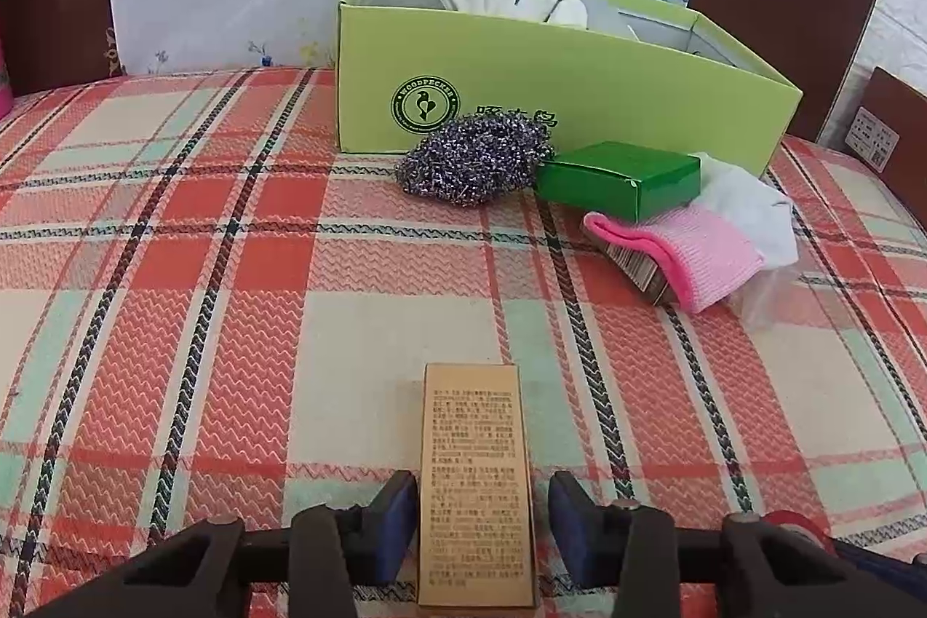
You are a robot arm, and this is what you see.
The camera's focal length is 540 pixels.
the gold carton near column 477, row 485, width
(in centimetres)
2.9
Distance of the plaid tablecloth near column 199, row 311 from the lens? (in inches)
7.8
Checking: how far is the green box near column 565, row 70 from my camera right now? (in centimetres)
25.4
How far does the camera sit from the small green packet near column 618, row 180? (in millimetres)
219
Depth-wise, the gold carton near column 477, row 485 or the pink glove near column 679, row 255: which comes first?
gold carton
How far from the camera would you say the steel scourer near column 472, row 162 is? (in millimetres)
245
